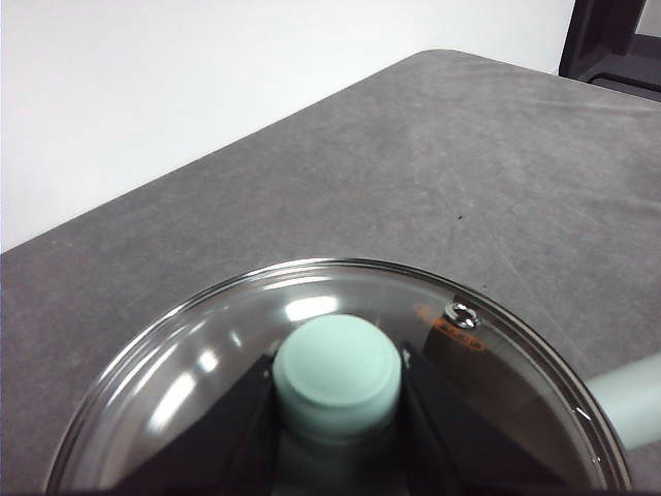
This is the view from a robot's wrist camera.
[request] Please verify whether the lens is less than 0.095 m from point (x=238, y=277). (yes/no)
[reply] No.
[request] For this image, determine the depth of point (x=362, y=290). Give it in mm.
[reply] 188 mm.
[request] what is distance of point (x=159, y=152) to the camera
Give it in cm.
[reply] 51.0 cm.
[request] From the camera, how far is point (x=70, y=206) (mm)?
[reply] 466 mm.
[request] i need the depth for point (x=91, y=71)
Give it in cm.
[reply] 42.6 cm.
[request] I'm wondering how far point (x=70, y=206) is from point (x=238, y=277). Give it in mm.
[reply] 364 mm.
